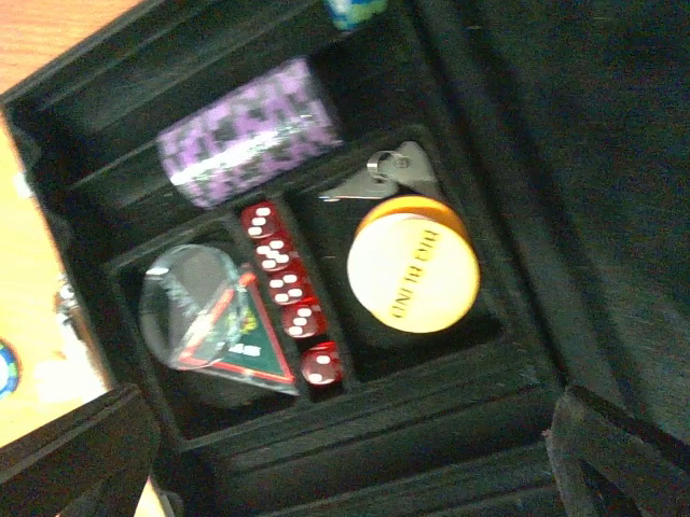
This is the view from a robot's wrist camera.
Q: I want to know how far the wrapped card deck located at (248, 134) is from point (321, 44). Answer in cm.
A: 5.2 cm.
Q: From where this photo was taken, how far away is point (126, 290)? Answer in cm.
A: 20.9 cm.
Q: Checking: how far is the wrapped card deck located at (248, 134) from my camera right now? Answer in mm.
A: 167 mm.
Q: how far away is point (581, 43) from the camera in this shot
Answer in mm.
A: 111 mm.
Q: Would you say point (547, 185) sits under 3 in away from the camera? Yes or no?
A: No.
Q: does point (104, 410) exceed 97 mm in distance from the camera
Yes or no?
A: No.
